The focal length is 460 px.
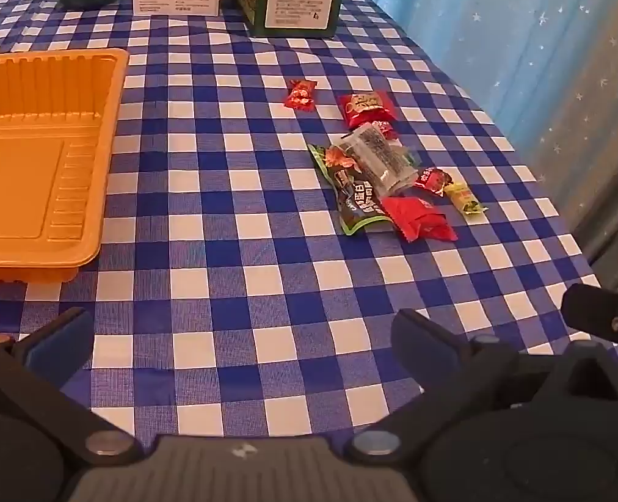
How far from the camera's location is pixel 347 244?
1.262ft

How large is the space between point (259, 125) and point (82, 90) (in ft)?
0.63

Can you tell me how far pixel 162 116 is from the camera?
44.0 centimetres

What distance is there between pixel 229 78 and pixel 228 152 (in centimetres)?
13.1

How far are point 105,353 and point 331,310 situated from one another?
165 mm

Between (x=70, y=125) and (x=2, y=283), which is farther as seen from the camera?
(x=70, y=125)

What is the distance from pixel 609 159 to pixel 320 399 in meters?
1.20

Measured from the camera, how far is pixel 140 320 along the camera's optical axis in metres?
0.30

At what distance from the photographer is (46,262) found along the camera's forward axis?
242 millimetres

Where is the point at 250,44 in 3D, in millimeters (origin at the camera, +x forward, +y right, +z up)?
(557, -73, 273)

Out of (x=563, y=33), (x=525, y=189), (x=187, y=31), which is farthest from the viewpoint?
(x=563, y=33)

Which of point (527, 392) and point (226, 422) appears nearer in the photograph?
point (527, 392)

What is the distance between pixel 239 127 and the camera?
45.3 cm

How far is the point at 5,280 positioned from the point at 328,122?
1.180 feet

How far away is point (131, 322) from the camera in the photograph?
0.30 meters

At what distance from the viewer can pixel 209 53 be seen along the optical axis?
0.53m

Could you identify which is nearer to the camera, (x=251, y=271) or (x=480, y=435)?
(x=480, y=435)

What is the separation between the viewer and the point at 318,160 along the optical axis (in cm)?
42.5

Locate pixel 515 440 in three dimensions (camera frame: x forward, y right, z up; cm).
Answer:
(5.8, 3.1, -2.8)

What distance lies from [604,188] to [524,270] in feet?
3.31

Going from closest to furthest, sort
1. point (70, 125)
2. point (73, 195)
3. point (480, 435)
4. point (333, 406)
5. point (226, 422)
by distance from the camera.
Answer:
1. point (480, 435)
2. point (226, 422)
3. point (333, 406)
4. point (73, 195)
5. point (70, 125)

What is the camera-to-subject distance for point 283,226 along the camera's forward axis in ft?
1.25

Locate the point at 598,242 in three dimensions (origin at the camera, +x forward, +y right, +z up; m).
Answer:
(1.240, 0.927, -0.001)
